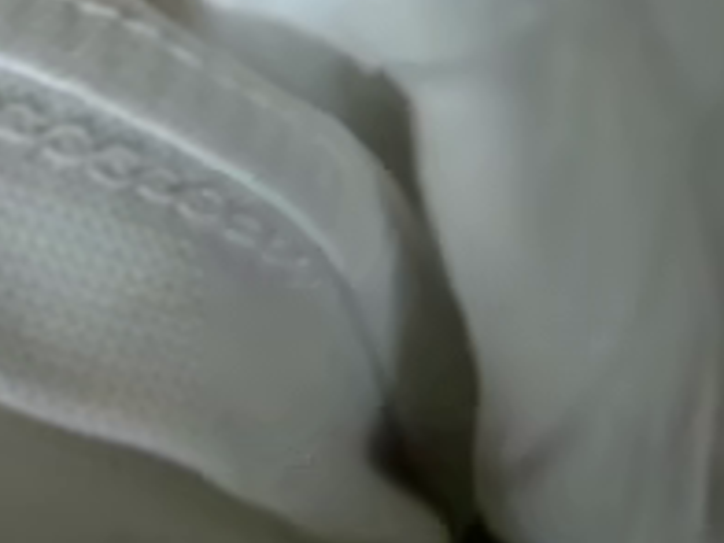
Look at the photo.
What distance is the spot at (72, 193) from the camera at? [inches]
The camera sees the spot at (72, 193) at a depth of 3.2 in.

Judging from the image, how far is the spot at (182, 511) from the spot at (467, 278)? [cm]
Taking depth into account, the spot at (182, 511) and the spot at (467, 278) are 2.5 cm apart.

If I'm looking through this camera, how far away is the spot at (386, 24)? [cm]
Relative to the camera, the spot at (386, 24) sits at a depth of 7.5 cm.

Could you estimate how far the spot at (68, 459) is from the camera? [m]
The z-distance from the camera to the spot at (68, 459) is 0.085 m.

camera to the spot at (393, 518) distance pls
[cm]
Relative to the camera, the spot at (393, 518) sits at a depth of 8.7 cm.

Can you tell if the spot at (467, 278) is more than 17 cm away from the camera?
no

